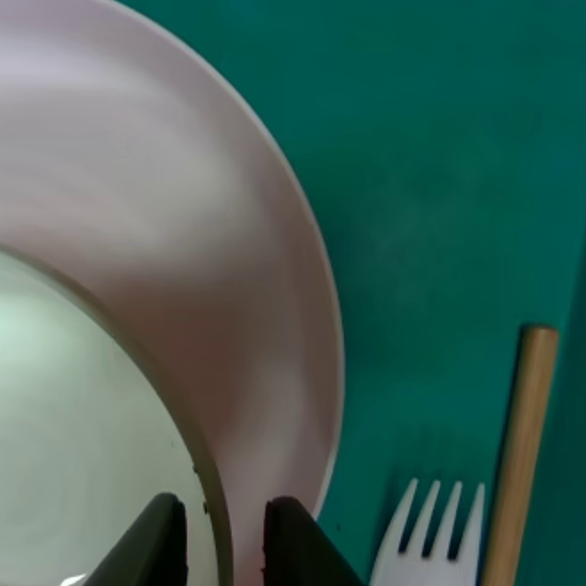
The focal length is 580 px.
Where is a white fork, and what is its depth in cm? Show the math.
Position in the image: (419, 585)
Edge pixels: (377, 553), (476, 563)
Apparent size = √((476 − 377)² + (563 − 553)²) = 100 px
Actual size ≈ 2.4 cm
Depth = focal length × actual size ÷ apparent size = 580 × 2.4 ÷ 100 = 13.9 cm
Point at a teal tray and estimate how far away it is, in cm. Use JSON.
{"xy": [490, 122], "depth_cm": 13.9}
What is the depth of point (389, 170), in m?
0.143
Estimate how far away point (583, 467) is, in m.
0.132
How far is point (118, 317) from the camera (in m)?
0.145
